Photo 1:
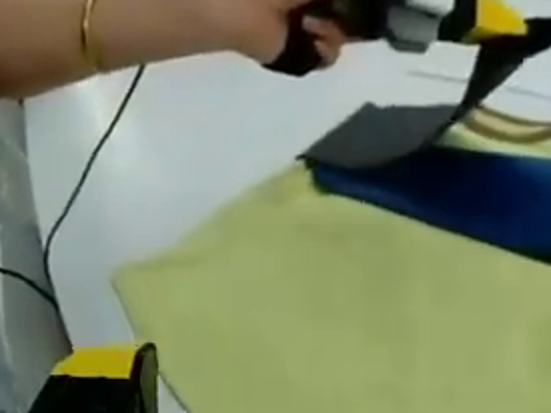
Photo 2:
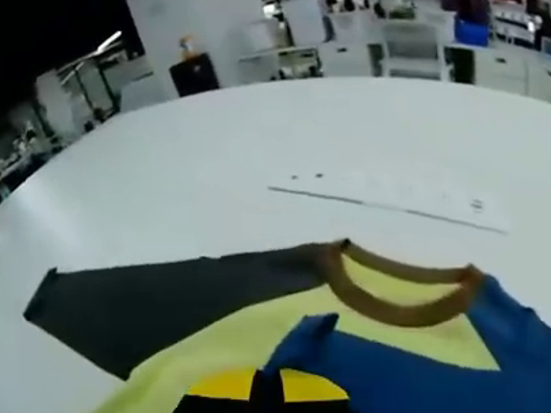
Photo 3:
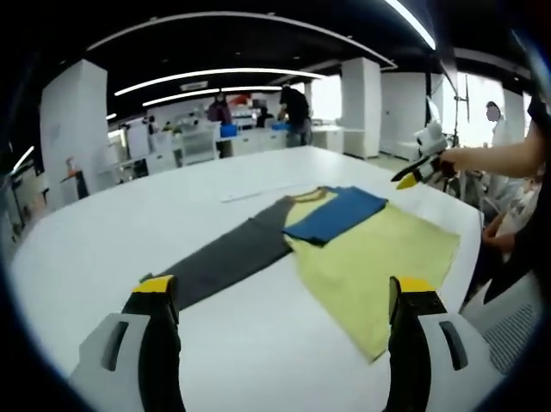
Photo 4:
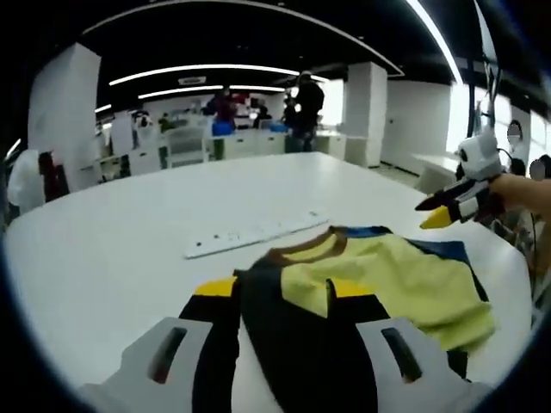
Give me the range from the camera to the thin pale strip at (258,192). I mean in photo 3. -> About 56 centimeters
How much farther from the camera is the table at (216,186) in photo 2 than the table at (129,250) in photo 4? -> 18 centimeters
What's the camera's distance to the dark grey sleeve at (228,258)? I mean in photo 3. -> About 31 centimeters
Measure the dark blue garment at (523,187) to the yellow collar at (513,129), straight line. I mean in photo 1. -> About 11 centimeters
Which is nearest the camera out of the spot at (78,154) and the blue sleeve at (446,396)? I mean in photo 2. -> The blue sleeve at (446,396)
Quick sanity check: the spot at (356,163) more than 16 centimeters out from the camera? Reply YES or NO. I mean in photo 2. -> YES
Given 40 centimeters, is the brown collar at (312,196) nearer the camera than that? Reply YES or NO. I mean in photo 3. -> NO
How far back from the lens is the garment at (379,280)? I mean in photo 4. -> About 20 centimeters
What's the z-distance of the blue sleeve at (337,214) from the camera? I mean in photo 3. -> About 42 centimeters
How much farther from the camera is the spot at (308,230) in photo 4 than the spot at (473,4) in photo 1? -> 10 centimeters
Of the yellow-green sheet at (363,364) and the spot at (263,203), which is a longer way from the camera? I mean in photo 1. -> The spot at (263,203)
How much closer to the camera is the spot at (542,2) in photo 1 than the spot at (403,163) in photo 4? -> 316 centimeters
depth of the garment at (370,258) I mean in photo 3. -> About 29 centimeters
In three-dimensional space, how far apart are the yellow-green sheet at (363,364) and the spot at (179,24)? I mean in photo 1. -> About 23 centimeters
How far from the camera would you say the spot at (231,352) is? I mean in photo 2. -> About 19 centimeters
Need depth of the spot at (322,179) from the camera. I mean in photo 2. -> About 36 centimeters
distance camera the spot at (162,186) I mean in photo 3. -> About 67 centimeters
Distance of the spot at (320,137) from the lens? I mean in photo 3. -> About 299 centimeters
